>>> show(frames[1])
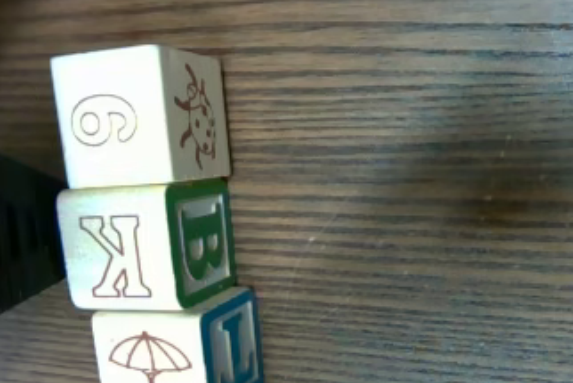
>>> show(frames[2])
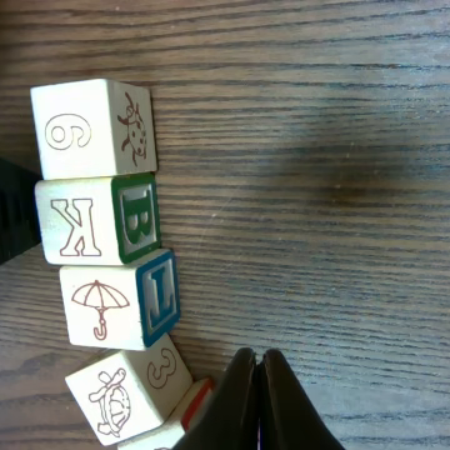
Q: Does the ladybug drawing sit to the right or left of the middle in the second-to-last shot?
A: left
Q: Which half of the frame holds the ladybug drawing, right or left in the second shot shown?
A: left
